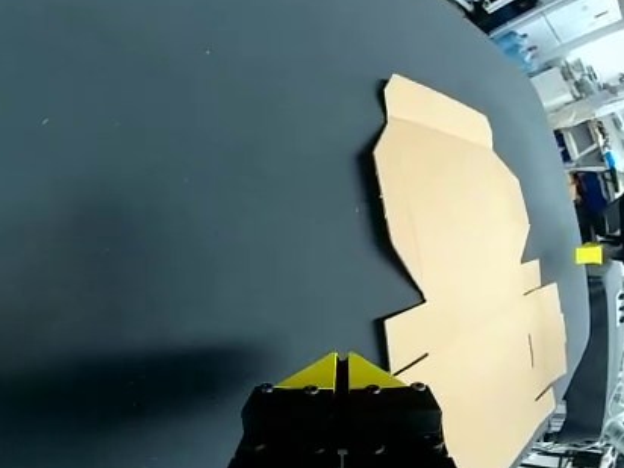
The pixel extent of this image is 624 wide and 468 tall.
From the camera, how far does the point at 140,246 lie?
0.410 feet

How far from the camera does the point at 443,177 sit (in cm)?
24.8

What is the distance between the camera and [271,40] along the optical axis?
186mm

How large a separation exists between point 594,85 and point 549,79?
40.89 inches

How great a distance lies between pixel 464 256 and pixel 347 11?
241 millimetres

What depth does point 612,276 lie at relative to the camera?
938 millimetres

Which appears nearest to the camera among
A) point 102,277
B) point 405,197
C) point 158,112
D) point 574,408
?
point 102,277

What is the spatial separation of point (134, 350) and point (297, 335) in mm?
80

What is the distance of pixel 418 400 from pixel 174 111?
0.161 m

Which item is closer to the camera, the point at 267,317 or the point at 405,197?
the point at 267,317

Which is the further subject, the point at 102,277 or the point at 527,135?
the point at 527,135

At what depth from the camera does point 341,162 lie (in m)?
0.194

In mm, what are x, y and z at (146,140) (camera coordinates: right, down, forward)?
(-80, -45, 134)

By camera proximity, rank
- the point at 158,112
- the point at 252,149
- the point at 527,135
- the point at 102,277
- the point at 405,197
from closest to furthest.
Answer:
the point at 102,277
the point at 158,112
the point at 252,149
the point at 405,197
the point at 527,135

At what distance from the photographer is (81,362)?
99 mm

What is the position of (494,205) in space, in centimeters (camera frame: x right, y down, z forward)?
(18.8, -3.1, 29.2)

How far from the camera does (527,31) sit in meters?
2.567

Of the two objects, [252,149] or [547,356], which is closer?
[252,149]

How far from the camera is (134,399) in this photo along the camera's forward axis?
108mm

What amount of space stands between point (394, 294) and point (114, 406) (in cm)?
17.0

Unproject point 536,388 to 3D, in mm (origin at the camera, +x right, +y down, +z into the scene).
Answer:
(273, 192, 288)

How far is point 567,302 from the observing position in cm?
41.2

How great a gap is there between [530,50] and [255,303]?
4.310 meters
